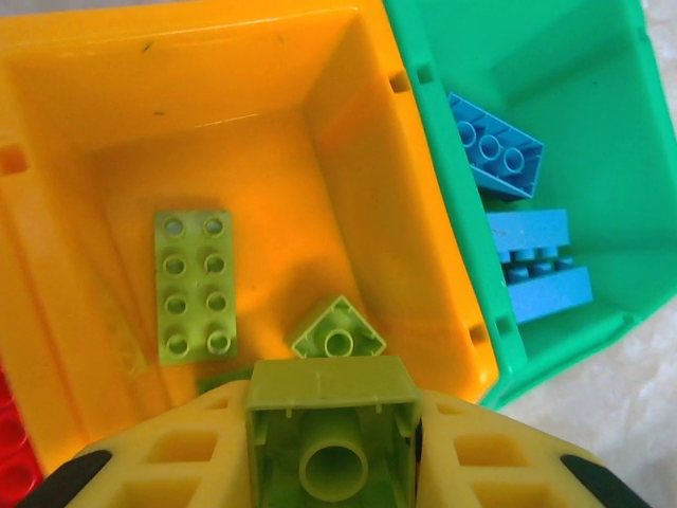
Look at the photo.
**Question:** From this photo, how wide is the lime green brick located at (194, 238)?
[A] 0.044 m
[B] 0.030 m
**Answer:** [B]

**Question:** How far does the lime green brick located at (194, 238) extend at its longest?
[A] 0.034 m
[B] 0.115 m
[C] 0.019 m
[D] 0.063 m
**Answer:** [D]

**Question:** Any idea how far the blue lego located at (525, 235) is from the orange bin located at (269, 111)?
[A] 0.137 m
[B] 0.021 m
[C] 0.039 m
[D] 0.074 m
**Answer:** [A]

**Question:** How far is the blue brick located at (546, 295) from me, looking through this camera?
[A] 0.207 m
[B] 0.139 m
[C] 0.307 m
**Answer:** [A]

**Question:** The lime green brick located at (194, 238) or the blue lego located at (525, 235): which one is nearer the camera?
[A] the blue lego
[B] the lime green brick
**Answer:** [B]

